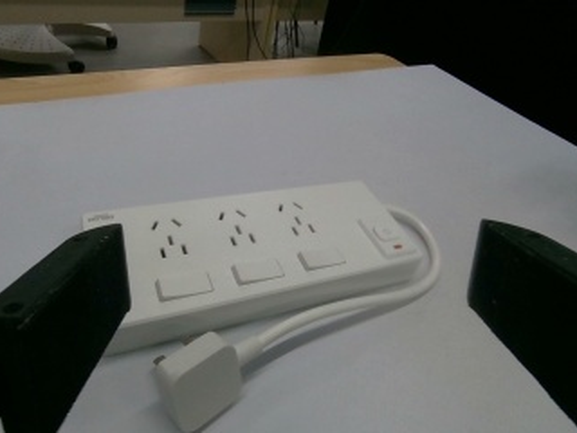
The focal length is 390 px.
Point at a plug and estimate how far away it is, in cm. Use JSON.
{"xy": [197, 374], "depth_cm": 17.3}
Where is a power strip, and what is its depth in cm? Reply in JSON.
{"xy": [246, 257], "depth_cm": 23.8}
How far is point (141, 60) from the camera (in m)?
1.834
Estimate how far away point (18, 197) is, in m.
0.276
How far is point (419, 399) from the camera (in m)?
0.216
